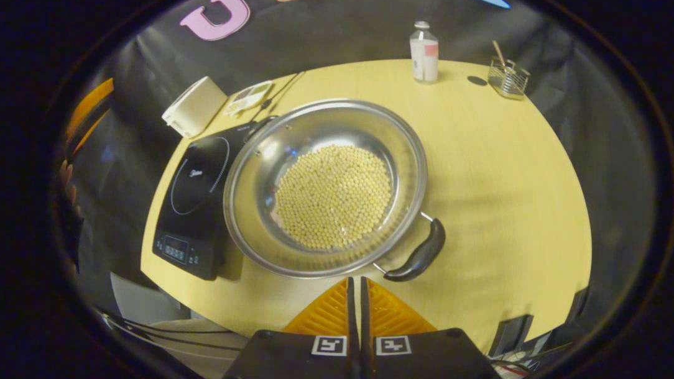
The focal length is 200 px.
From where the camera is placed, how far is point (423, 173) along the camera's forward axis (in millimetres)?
191

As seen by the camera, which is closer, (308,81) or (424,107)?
(424,107)

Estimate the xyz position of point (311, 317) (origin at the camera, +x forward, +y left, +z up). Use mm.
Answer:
(87, 16, -78)

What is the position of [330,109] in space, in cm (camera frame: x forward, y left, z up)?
(28.2, 1.2, 13.9)

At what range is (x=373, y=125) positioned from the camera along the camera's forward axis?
0.270 meters

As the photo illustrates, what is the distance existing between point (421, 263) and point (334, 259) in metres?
0.094

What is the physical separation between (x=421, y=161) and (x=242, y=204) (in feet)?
0.764

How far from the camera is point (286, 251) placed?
0.229m

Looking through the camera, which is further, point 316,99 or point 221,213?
point 316,99

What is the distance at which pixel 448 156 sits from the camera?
0.883 feet

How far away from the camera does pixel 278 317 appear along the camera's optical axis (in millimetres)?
216

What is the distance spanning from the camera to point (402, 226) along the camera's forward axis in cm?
17.9

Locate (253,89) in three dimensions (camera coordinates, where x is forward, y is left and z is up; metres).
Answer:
(0.548, 0.283, 0.381)

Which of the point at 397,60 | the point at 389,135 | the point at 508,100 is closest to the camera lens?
the point at 389,135

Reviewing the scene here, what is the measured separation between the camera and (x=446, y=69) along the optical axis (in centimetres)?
39.7

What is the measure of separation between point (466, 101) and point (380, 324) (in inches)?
17.83

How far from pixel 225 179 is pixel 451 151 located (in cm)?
36.7

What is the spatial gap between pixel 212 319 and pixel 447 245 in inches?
16.31

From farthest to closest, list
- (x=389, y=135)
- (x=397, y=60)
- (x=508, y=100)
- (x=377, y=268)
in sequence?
(x=397, y=60) > (x=508, y=100) > (x=389, y=135) > (x=377, y=268)

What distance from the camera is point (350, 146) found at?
0.312 meters

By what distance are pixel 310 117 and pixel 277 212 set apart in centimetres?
17.4

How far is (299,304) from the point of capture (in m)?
0.222

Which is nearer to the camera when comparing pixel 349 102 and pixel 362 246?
pixel 362 246
